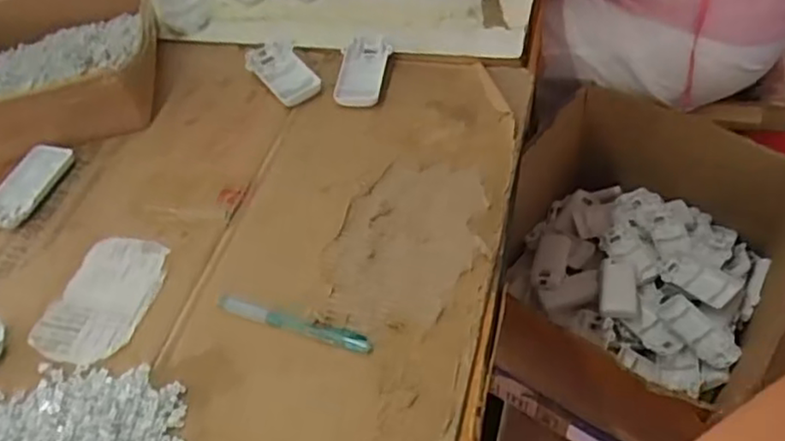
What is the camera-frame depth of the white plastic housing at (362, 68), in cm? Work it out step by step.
Opposite edges: (371, 37), (353, 108)
Real span across the view ≈ 7.5 cm
Span in the image = √((371 - 353)² + (108 - 37)²) = 73 px
Focal length ≈ 680 px
Distance from the camera = focal length × real span / span in the image = 680 × 7.5 / 73 = 69.9 cm
